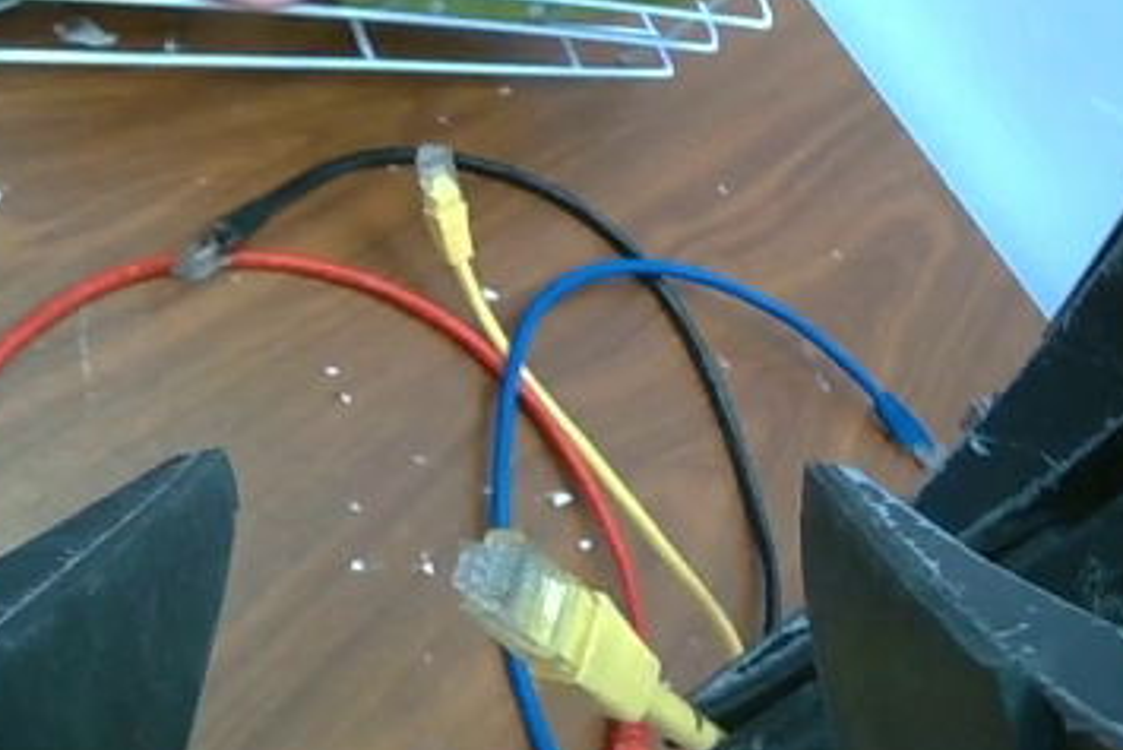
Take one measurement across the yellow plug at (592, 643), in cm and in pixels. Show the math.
Actual size ≈ 1.2 cm
Endpoints: (561, 681), (618, 613)
Size in pixels = √((618 − 561)² + (681 − 613)²) = 89 px
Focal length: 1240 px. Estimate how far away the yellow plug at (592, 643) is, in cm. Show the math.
Depth = focal length × actual size / size in pixels = 1240 × 1.2 / 89 = 16.7 cm
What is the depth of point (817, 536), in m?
0.135
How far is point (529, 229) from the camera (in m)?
0.511
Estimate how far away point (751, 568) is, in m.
0.494
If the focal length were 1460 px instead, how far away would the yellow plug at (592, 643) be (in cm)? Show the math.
Depth = focal length × actual size / size in pixels = 1460 × 1.2 / 89 = 19.7 cm
